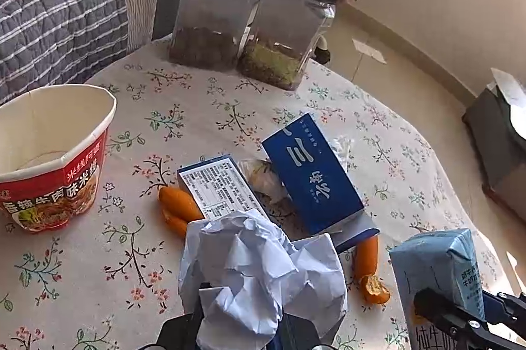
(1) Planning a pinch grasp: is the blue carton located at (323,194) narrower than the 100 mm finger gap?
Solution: Yes
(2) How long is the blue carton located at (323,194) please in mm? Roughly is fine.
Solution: 127 mm
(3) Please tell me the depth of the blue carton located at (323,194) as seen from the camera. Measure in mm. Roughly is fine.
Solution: 279 mm
